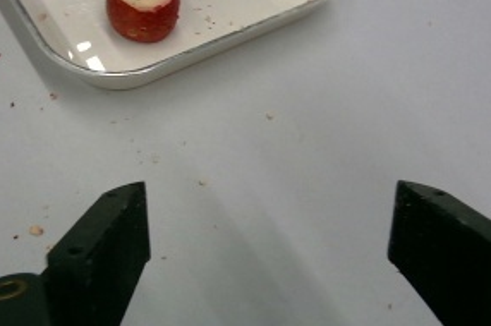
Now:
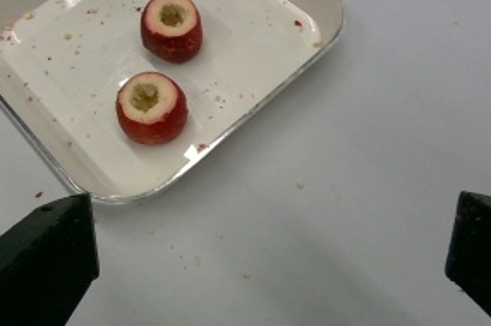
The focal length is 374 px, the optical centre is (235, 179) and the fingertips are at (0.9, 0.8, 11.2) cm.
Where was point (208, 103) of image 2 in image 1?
[198, 21]
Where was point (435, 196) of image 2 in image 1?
[386, 157]
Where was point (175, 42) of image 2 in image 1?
out of view
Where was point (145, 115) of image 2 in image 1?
[137, 1]
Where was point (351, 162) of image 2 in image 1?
[319, 109]
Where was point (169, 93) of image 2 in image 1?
out of view
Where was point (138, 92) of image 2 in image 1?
out of view
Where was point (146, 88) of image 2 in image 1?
out of view
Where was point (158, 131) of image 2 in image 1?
[146, 22]
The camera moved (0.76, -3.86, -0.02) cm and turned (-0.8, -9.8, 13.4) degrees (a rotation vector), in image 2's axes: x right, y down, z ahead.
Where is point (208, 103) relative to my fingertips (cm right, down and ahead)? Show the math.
Same point in image 1: (198, 21)
Lens distortion: small
Without the rotation = (198, 21) rotated by (0.8, 9.8, -13.4) degrees = (225, 22)
Parallax in y = 22 - 103 = -81 px
Pixels from centre = 22 - 179 = -157 px
Depth = (focal length * move down - pixels from centre * move ahead) / parallax = (374 * (-3.86) - (-157) * (-0.02)) / (-81) = (-1443.64 - 3.14) / (-81) = -1446.78 / (-81) = 17.9 cm
Right of the camera = (x - centre x) * depth / focal length = (208 - 235) * 17.9 / 374 = -1.3 cm
Down from the camera = (y - centre y) * depth / focal length = (103 - 179) * 17.9 / 374 = -3.6 cm
Offset = (right, down, depth) - fingertips = (-1.3, -3.6, 17.9) - (0.9, 0.8, 11.2) = (-2.2, -4.4, 6.7) cm
Between the fingers? no
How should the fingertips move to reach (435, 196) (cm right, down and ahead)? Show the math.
Same point in image 1: (386, 157)
Lens distortion: small
Without the rotation = (386, 157) rotated by (0.8, 9.8, -13.4) degrees = (455, 104)
Parallax in y = 104 - 196 = -92 px
Pixels from centre = 104 - 179 = -75 px
Depth = (focal length * move down - pixels from centre * move ahead) / parallax = (374 * (-3.86) - (-75) * (-0.02)) / (-92) = (-1443.64 - 1.5) / (-92) = -1445.14 / (-92) = 15.7 cm
Right of the camera = (x - centre x) * depth / focal length = (435 - 235) * 15.7 / 374 = 8.4 cm
Down from the camera = (y - centre y) * depth / focal length = (196 - 179) * 15.7 / 374 = 0.7 cm
Offset = (right, down, depth) - fingertips = (8.4, 0.7, 15.7) - (0.9, 0.8, 11.2) = (7.5, -0.1, 4.5) cm
Between the fingers? no
